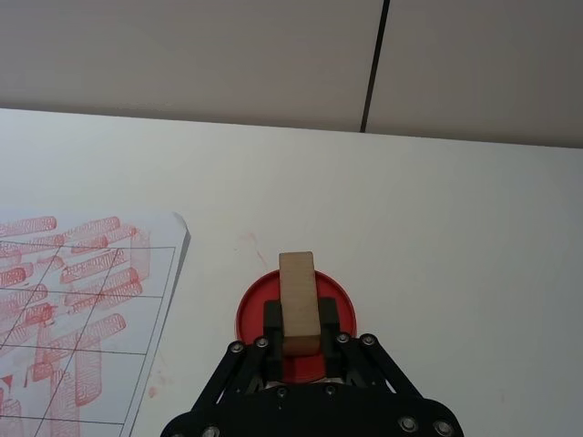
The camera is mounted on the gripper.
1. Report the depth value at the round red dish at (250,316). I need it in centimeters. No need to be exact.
19 centimeters
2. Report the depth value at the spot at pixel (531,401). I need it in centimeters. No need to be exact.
19 centimeters
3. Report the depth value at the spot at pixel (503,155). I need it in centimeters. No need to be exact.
30 centimeters
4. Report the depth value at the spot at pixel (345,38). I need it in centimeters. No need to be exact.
28 centimeters
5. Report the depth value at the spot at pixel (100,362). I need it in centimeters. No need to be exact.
19 centimeters
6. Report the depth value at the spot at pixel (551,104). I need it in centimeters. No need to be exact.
30 centimeters
